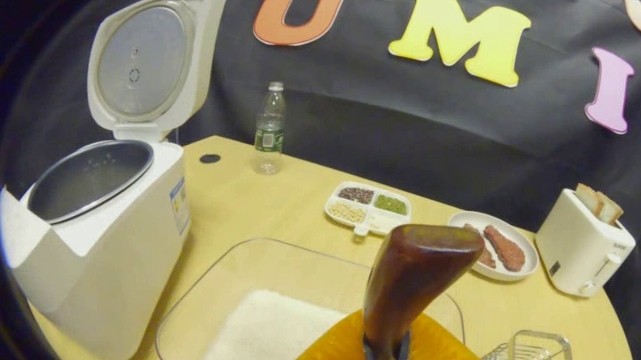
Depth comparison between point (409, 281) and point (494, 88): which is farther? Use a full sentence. Measured from the camera, the farther of point (409, 281) and point (494, 88) is point (494, 88).
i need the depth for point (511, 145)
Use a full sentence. Seen from the camera, point (511, 145) lies at a depth of 21.2 inches.
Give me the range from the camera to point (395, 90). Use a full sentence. The z-distance from the camera to point (395, 90) is 24.7 inches.
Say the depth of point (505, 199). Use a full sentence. Point (505, 199) is at a depth of 22.8 inches.
